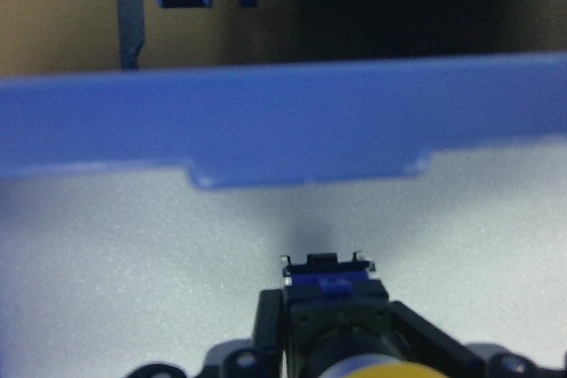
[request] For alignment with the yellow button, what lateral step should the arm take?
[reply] Right by 0.8 centimeters.
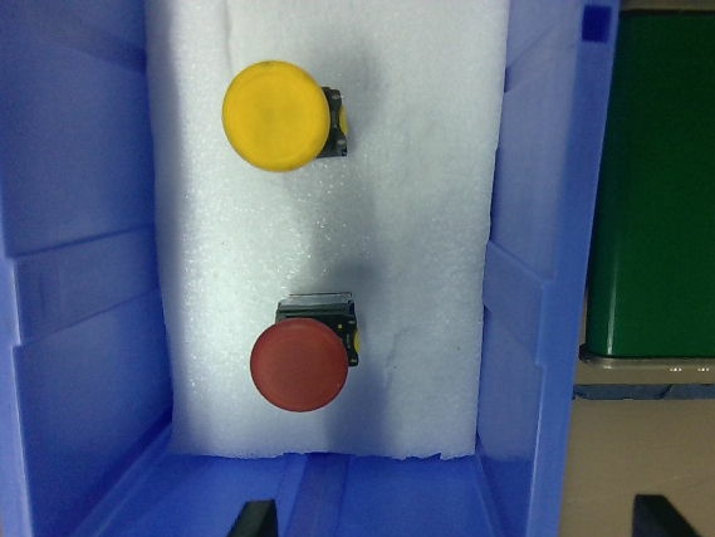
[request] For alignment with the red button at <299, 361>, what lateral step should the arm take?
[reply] Left by 5.4 centimeters.
